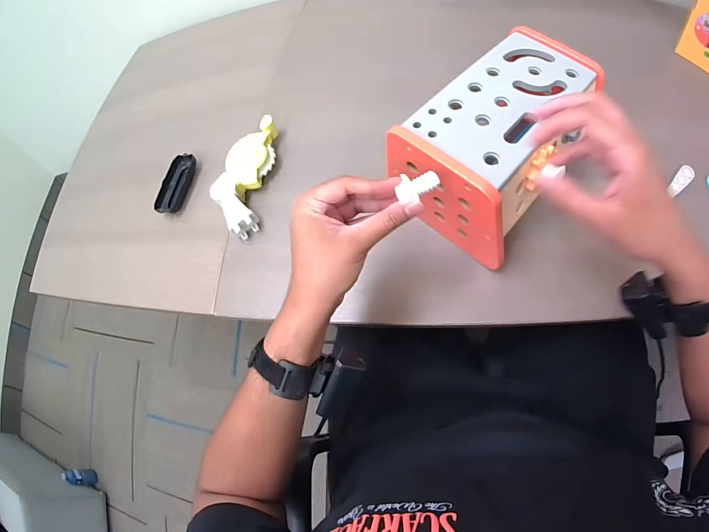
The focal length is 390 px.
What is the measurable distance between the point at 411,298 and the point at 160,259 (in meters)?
0.418

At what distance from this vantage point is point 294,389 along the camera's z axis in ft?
1.096

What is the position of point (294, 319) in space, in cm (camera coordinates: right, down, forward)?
(-5.2, 4.6, 32.6)

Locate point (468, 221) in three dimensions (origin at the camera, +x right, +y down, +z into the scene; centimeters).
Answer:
(12.0, -4.7, 39.6)

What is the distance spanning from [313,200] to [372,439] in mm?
300

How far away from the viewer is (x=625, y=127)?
0.670 ft

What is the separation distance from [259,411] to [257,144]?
0.398m

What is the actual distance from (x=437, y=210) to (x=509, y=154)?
0.121m

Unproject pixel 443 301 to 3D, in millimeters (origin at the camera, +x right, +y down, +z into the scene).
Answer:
(107, 43, 456)

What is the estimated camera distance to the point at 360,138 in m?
0.585

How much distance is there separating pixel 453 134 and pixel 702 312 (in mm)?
285

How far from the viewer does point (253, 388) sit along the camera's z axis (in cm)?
33.9

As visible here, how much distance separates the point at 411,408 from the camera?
44.7 cm

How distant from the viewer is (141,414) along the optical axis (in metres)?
1.281

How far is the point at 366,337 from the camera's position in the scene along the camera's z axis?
52.0cm

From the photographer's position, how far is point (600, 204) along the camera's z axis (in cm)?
22.1

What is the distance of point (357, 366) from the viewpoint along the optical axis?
0.357 meters
